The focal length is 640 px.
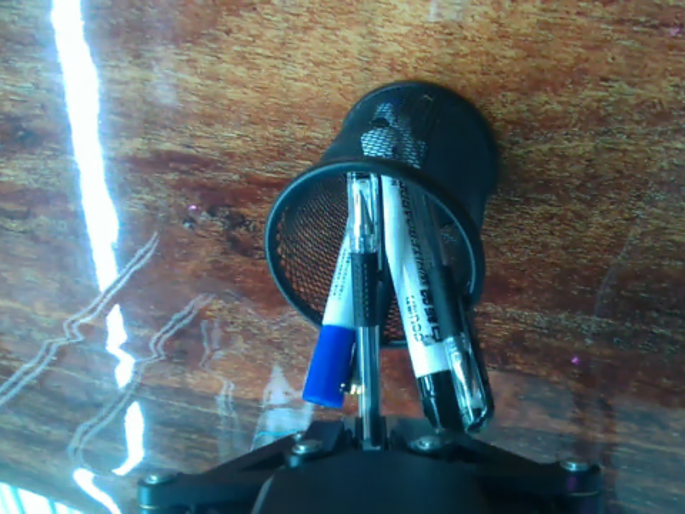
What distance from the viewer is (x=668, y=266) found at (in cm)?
32.6

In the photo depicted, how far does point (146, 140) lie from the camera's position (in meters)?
0.377

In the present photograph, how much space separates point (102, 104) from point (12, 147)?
79 mm

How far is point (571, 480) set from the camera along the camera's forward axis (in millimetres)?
115

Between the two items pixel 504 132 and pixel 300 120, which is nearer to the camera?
pixel 504 132

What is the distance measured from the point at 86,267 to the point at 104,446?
0.200 meters

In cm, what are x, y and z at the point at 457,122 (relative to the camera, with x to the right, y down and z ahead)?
(5.2, -6.1, 28.6)

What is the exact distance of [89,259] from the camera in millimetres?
446

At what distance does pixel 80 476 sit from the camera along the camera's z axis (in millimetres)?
614

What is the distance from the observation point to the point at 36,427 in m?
0.588

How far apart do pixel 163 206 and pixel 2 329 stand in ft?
0.694

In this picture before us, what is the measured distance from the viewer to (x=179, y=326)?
0.460 m

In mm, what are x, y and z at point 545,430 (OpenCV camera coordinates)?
(133, 113, 416)

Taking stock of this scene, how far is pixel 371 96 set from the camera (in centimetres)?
31.5

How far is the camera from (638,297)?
341 mm

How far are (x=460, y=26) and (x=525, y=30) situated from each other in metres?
0.029

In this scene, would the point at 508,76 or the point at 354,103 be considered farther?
the point at 354,103

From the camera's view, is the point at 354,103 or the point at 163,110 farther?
the point at 163,110

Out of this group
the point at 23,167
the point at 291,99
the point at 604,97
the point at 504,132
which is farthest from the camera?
the point at 23,167

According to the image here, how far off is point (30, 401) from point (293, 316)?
28.4cm

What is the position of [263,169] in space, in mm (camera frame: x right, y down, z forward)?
(-44, -49, 365)

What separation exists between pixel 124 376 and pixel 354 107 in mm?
304

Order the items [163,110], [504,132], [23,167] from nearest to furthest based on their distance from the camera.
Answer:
[504,132]
[163,110]
[23,167]
